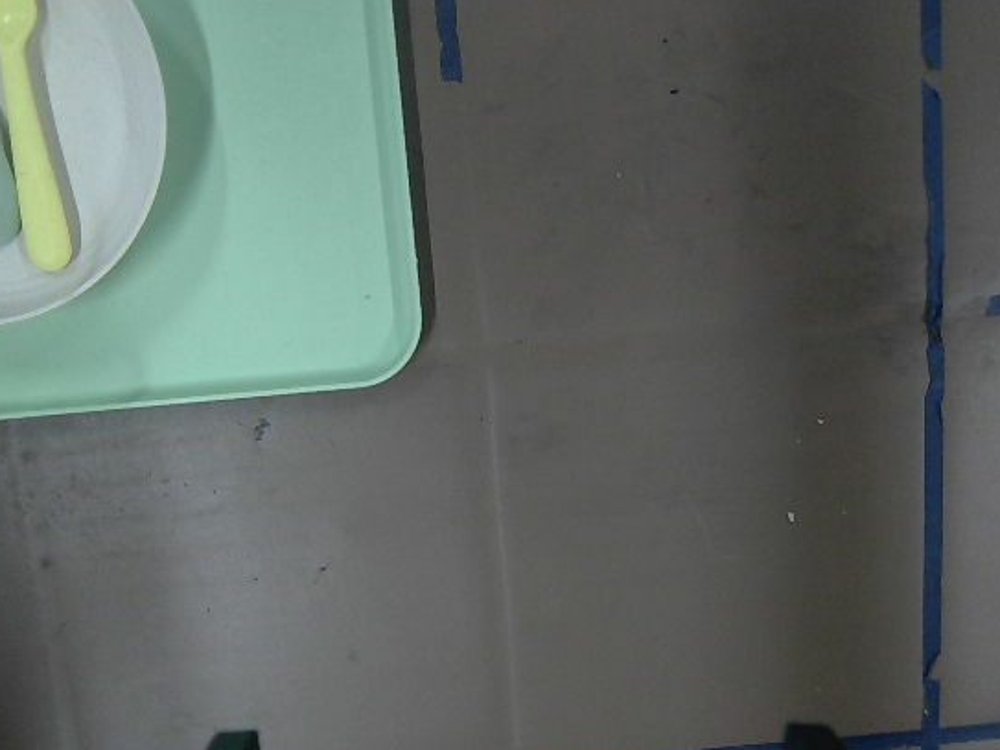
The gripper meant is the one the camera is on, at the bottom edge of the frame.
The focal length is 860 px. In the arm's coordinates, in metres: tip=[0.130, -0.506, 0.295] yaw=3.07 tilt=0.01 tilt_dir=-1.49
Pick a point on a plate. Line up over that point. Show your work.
Plate: at (94, 67)
Where the gripper would land: (478, 492)
Offset right in the image ≈ -0.184 m
Offset up in the image ≈ 0.215 m
Image right, in the arm's axes = (cos(yaw), sin(yaw)) = (cos(3.07), sin(3.07)) = (-0.997, 0.072)
Image up, in the arm's axes = (-sin(yaw), cos(yaw)) = (-0.072, -0.997)
Move = offset right × image right + offset up × image up = -0.184 × (-0.997, 0.072) + 0.215 × (-0.072, -0.997) = (0.168, -0.228) m
New position = tip + move = (0.130, -0.506) + (0.168, -0.228) = (0.298, -0.734) m
Length of the move = √(0.168² + (-0.228)²) = 0.283 m
Lined up before the move (within 0.02 m)? 0.283 ≥ 0.02, so no
